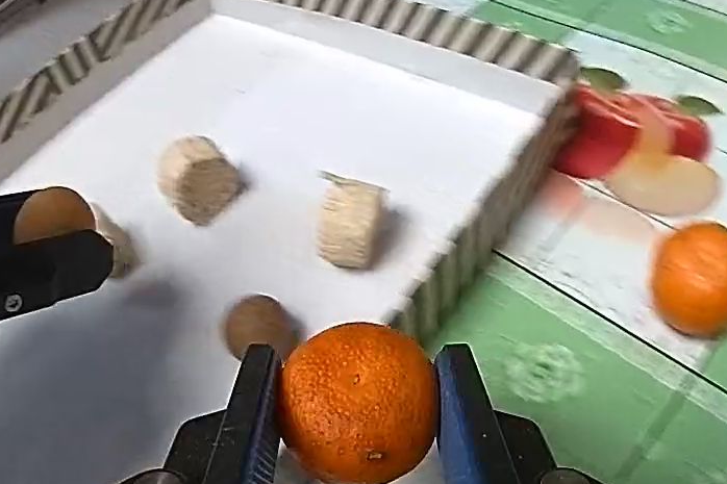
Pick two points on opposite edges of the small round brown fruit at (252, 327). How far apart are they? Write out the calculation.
Actual size: about 2.3 cm
Opposite edges: (222, 327), (294, 327)
Size in the image = 294 - 222 = 72 px
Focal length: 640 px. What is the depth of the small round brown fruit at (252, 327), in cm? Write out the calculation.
Depth = focal length * actual size / size in the image = 640 * 2.3 / 72 = 20.4 cm
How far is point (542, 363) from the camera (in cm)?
18.5
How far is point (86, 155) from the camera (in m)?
0.291
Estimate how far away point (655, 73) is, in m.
0.268
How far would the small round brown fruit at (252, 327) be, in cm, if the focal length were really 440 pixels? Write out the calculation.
Depth = focal length * actual size / size in the image = 440 * 2.3 / 72 = 14.1 cm
